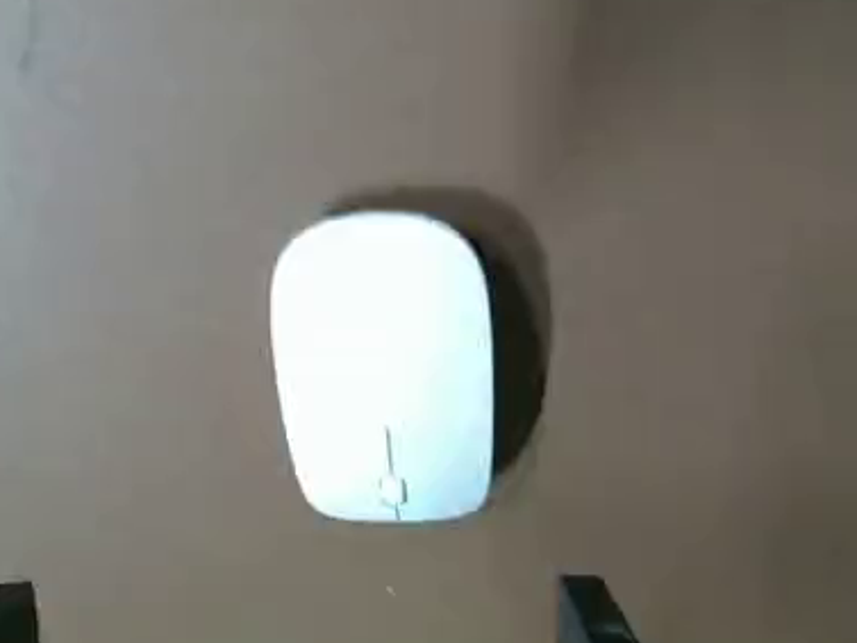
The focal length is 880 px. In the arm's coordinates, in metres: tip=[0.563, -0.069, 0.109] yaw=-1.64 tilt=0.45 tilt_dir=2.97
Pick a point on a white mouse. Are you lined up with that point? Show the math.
White mouse: pixel (378, 296)
Spot straight below the gripper: (338, 296)
Gap right in the image ≈ 0.011 m
Gap up in the image ≈ 0.001 m
Image right, in the arm's axes = (cos(yaw), sin(yaw)) = (cos(-1.64), sin(-1.64)) = (-0.069, -0.998)
Image up, in the arm's axes = (-sin(yaw), cos(yaw)) = (0.998, -0.069)
Move = gap right × image right + gap up × image up = 0.011 × (-0.069, -0.998) + 0.001 × (0.998, -0.069) = (0.000, -0.011) m
New position = tip + move = (0.563, -0.069) + (0.000, -0.011) = (0.563, -0.080) m
Length of the move = √(0.000² + (-0.011)²) = 0.011 m
Lined up (within 0.02 m)? 0.011 < 0.02, so yes
